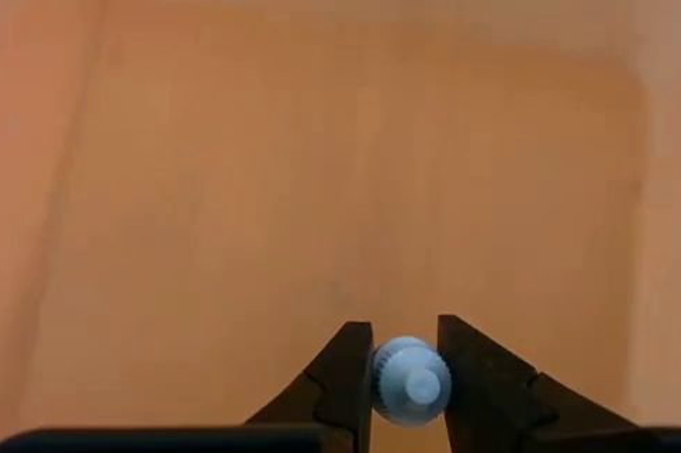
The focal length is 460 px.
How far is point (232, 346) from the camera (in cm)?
13.4
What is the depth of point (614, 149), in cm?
14.1
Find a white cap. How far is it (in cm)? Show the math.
Pixel: (411, 377)
Endpoints: (412, 336), (412, 425)
Apparent size = 425 - 336 = 89 px
True size ≈ 1.7 cm
Distance from the camera = focal length · true size / apparent size = 460 · 1.7 / 89 = 8.8 cm
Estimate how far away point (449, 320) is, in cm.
10.4
